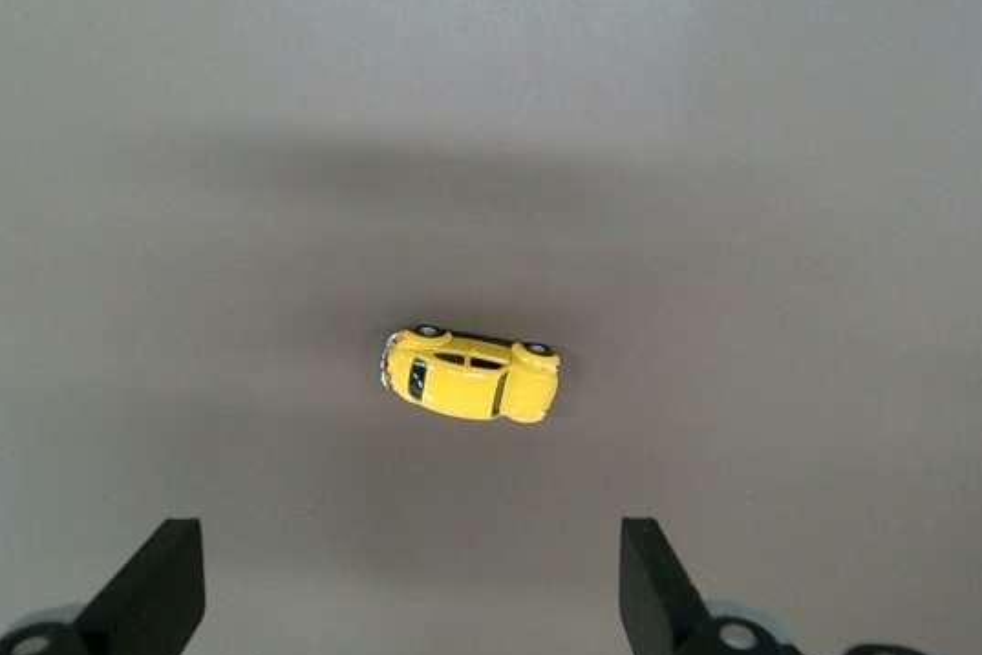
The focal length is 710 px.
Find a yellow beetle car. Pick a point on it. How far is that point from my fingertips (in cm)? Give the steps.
Where the fingertips would meet: pixel (414, 532), depth ≈ 16.4 cm
Yellow beetle car: pixel (467, 375), depth ≈ 41.4 cm
Ahead = object depth − fingertip depth = 41.4 − 16.4 = 25.0 cm
Right of the fingertips ≈ 1.5 cm
Down from the fingertips ≈ 0.3 cm
Straight-line distance = √(ahead² + right² + down²) = √(25.0² + 1.5² + 0.3²) = 25.0 cm
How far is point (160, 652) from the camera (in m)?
0.13
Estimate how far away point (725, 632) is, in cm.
10.5
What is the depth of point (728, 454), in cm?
46.8
